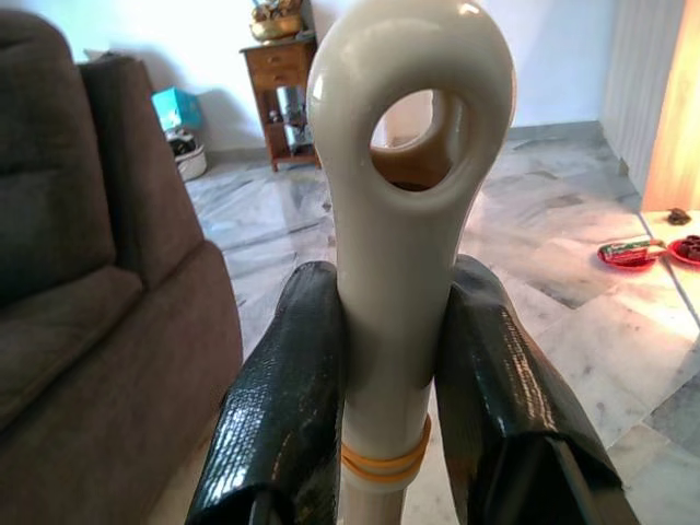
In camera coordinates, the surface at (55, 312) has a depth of 28 inches.
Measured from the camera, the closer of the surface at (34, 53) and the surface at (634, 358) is the surface at (34, 53).
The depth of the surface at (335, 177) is 3 inches.
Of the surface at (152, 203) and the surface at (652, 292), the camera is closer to the surface at (152, 203).
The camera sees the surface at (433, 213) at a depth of 3 inches.
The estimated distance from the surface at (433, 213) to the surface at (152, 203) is 33 inches.
